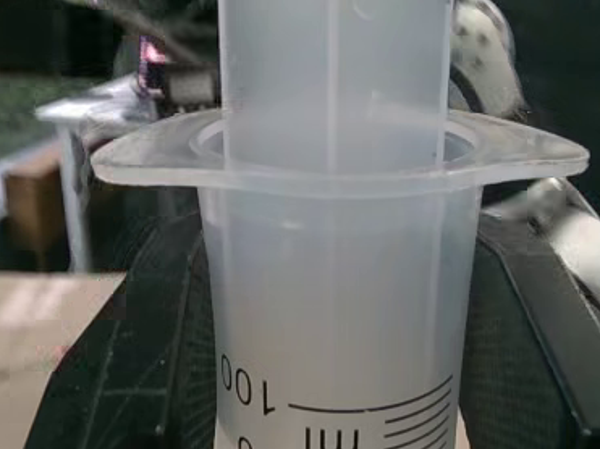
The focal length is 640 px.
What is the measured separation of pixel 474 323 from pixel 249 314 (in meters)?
0.029

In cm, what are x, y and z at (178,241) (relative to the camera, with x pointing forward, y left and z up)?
(8.8, 1.7, -0.2)

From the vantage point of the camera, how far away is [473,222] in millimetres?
80

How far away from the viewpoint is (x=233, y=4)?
76mm

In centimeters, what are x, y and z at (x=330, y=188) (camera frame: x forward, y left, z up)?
(7.2, -0.3, 0.4)

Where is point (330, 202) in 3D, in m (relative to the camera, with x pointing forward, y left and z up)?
(0.072, -0.003, 0.003)

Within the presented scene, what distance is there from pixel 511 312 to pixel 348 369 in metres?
0.020

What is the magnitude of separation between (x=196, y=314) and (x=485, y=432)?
38 millimetres

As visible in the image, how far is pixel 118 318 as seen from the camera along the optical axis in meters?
0.071

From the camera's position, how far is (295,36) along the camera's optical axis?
2.86 inches

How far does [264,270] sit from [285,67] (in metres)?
0.024

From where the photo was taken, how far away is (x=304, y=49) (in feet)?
0.238

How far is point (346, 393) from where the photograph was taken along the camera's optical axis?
3.09 inches

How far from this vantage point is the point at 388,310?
76mm

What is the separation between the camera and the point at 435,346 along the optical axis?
0.080m

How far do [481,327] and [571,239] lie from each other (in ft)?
0.917

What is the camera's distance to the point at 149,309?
73 millimetres
